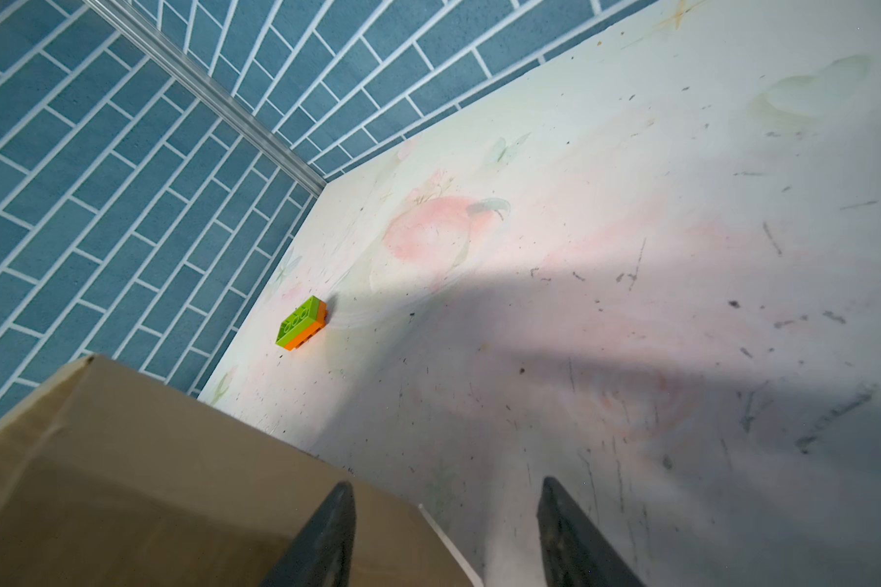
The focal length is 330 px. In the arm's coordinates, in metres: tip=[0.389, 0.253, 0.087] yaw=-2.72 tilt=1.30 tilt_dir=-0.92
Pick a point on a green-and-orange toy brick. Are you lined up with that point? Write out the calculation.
Green-and-orange toy brick: pixel (303, 323)
Where the gripper would land if it went straight down: (550, 539)
Offset right in the image ≈ -0.232 m
Offset up in the image ≈ 0.217 m
Image right, in the arm's axes = (cos(yaw), sin(yaw)) = (cos(-2.72), sin(-2.72)) = (-0.912, -0.409)
Image up, in the arm's axes = (-sin(yaw), cos(yaw)) = (0.409, -0.912)
Move = offset right × image right + offset up × image up = -0.232 × (-0.912, -0.409) + 0.217 × (0.409, -0.912) = (0.300, -0.103) m
New position = tip + move = (0.389, 0.253) + (0.300, -0.103) = (0.689, 0.150) m
Distance to move = √(0.300² + (-0.103)²) = 0.317 m
Lined up (within 0.02 m)? 0.317 ≥ 0.02, so no
